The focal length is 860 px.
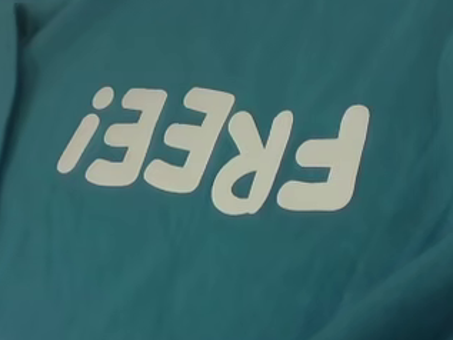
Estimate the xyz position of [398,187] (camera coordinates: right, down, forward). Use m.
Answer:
(0.066, 0.007, 0.336)

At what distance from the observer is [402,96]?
35.4 cm

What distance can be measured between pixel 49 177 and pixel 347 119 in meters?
0.172

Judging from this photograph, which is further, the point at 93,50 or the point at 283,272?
the point at 93,50

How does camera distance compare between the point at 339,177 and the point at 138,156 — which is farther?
the point at 138,156

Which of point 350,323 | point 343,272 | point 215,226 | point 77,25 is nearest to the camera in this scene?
point 350,323

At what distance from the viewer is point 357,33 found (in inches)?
15.05

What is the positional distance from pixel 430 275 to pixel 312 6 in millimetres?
166

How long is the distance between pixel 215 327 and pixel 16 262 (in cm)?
13.4

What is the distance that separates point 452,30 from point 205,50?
12.8 centimetres

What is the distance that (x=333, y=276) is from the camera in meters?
0.333

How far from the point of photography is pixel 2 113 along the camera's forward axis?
0.494 metres

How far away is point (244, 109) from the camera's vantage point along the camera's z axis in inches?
15.73

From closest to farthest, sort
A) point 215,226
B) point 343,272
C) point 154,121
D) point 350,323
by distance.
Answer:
point 350,323 → point 343,272 → point 215,226 → point 154,121

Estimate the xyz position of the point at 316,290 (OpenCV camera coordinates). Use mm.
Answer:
(35, 47, 335)

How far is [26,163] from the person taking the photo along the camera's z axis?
0.469 metres

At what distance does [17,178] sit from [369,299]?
243 millimetres

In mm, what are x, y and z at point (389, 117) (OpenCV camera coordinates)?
(66, -21, 353)

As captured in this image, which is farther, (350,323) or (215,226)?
(215,226)

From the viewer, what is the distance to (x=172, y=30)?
45.3 centimetres

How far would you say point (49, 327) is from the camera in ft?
1.328

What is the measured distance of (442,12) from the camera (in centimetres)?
36.1

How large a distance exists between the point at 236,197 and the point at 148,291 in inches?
2.27
